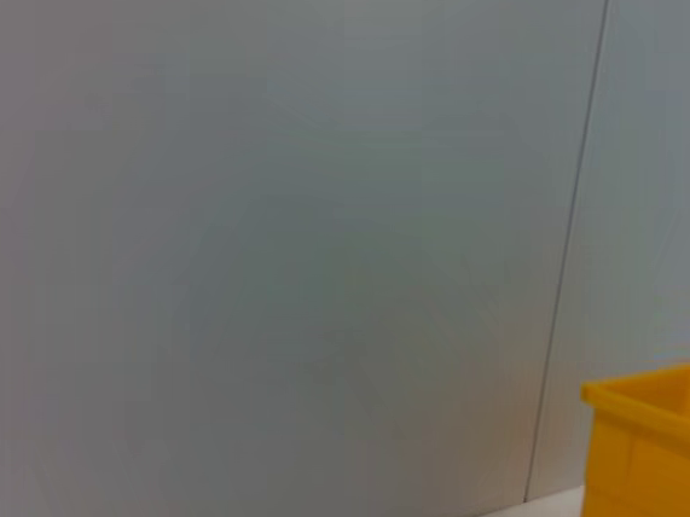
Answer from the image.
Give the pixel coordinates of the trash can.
<665, 459>
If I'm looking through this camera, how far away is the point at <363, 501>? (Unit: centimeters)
around 45.9 cm
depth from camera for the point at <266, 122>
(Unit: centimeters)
around 36.7 cm
